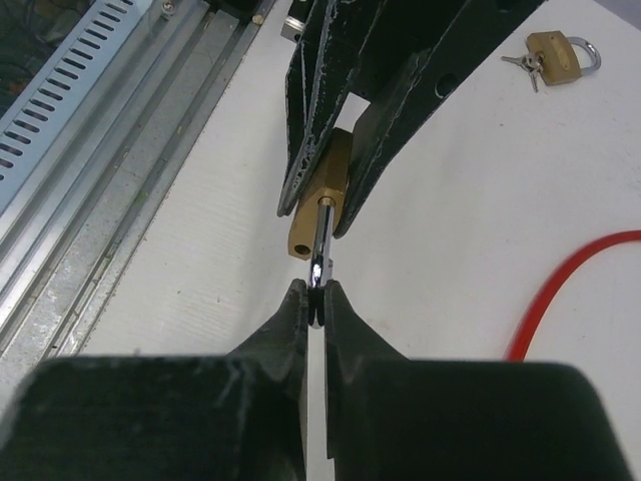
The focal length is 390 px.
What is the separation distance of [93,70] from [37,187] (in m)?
0.11

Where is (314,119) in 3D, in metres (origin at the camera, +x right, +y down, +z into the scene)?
(-0.003, -0.048, 0.153)

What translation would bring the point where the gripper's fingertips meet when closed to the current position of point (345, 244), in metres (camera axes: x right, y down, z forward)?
(0.021, -0.017, 0.185)

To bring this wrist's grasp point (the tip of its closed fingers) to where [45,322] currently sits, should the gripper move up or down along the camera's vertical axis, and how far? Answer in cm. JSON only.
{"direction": "down", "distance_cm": 3.5}

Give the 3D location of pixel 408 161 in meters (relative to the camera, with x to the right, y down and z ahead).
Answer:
(0.083, -0.079, 0.377)

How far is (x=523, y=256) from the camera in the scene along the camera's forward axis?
38.8 centimetres

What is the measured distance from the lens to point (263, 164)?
0.33m

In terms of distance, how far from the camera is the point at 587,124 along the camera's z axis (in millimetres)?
472

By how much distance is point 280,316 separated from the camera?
4.13 inches

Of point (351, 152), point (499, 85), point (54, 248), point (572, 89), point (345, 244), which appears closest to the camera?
point (351, 152)

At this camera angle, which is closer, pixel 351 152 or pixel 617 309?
pixel 351 152

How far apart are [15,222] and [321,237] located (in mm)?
248

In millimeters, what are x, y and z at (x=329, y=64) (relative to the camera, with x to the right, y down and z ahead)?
(3, -66, 143)

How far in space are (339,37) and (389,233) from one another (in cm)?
22.8

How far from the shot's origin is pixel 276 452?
0.179 feet

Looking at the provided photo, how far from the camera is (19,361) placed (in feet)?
0.82

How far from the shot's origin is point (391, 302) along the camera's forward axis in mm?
333

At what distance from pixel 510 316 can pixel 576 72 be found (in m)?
0.32

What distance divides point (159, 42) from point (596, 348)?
1.648ft

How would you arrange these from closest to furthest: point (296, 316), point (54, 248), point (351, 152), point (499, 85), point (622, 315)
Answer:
point (296, 316) < point (351, 152) < point (54, 248) < point (622, 315) < point (499, 85)

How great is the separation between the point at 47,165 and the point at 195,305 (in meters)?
0.15

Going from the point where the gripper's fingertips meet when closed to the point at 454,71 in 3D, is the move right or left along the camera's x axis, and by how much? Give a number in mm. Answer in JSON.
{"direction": "right", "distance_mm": 50}

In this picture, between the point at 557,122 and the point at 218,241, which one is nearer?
the point at 218,241

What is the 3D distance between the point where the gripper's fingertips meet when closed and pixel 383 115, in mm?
75

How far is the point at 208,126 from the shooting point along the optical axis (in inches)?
12.86

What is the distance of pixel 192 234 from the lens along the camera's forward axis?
300mm

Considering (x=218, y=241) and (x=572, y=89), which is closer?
(x=218, y=241)
